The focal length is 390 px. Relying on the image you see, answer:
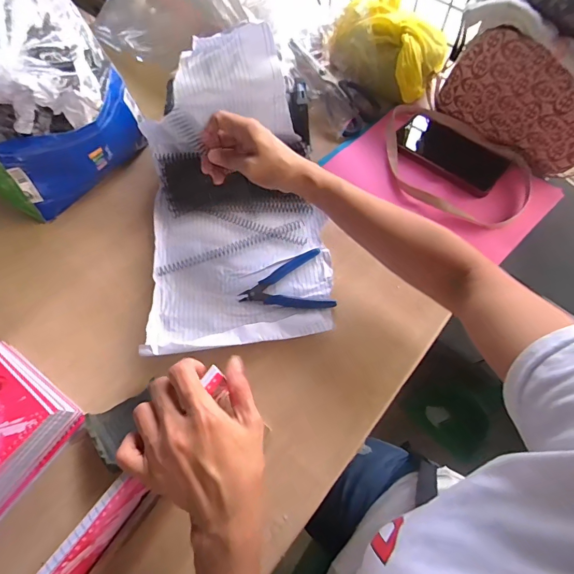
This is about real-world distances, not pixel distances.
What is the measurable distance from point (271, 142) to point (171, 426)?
298 millimetres

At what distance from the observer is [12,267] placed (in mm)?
554

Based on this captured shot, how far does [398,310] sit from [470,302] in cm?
13.4

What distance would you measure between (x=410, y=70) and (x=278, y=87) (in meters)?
0.212

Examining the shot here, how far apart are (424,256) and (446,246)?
0.076 feet

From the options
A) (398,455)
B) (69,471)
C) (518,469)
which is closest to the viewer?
(518,469)

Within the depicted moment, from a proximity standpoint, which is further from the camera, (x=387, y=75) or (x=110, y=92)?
(x=387, y=75)

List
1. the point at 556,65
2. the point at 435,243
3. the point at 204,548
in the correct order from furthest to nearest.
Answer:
1. the point at 556,65
2. the point at 435,243
3. the point at 204,548

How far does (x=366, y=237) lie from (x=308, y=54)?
37.0 cm

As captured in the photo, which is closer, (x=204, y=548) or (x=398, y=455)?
(x=204, y=548)

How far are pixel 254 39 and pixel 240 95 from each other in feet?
0.214

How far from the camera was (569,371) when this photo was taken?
244 mm

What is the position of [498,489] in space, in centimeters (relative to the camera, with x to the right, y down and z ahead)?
(12.8, 12.3, 23.7)

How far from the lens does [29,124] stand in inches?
17.57

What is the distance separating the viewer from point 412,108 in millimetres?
647

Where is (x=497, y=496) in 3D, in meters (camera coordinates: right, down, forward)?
(0.127, 0.126, 0.236)

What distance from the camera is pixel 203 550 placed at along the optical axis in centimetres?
27.7

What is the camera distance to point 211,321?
492mm

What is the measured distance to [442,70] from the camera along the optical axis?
61.4 cm

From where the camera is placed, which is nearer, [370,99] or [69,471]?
[69,471]

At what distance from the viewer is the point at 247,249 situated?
0.544 metres

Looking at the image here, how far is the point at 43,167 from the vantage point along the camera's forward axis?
49.7 centimetres

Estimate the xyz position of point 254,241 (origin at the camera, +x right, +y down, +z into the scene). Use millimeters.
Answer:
(-46, -64, 548)
